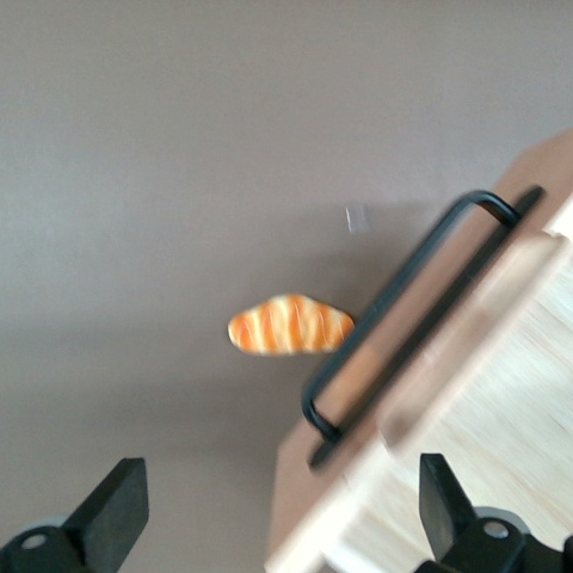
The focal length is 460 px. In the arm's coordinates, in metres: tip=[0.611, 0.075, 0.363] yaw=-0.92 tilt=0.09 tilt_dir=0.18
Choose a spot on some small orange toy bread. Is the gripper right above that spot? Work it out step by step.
Small orange toy bread: pixel (285, 325)
Where the gripper would land: (289, 315)
Error right in the image ≈ -0.004 m
Error up in the image ≈ -0.011 m
Image right, in the arm's axes = (cos(yaw), sin(yaw)) = (cos(-0.92), sin(-0.92)) = (0.606, -0.796)
Image up, in the arm's axes = (-sin(yaw), cos(yaw)) = (0.796, 0.606)
Move = error right × image right + error up × image up = -0.004 × (0.606, -0.796) + (-0.011) × (0.796, 0.606) = (-0.011, -0.003) m
Goal = tip + move = (0.611, 0.075) + (-0.011, -0.003) = (0.600, 0.072) m
Distance to move = √((-0.011)² + (-0.003)²) = 0.011 m
Lined up (within 0.02 m)? 0.011 < 0.02, so yes
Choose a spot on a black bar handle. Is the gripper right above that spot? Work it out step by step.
Black bar handle: pixel (509, 215)
Where the gripper would land: (289, 315)
Error right in the image ≈ 0.124 m
Error up in the image ≈ 0.085 m
Image right, in the arm's axes = (cos(yaw), sin(yaw)) = (cos(-0.92), sin(-0.92)) = (0.606, -0.796)
Image up, in the arm's axes = (-sin(yaw), cos(yaw)) = (0.796, 0.606)
Move = error right × image right + error up × image up = 0.124 × (0.606, -0.796) + 0.085 × (0.796, 0.606) = (0.143, -0.047) m
Goal = tip + move = (0.611, 0.075) + (0.143, -0.047) = (0.754, 0.028) m
Distance to move = √(0.143² + (-0.047)²) = 0.151 m
Lined up (within 0.02 m)? 0.151 ≥ 0.02, so no
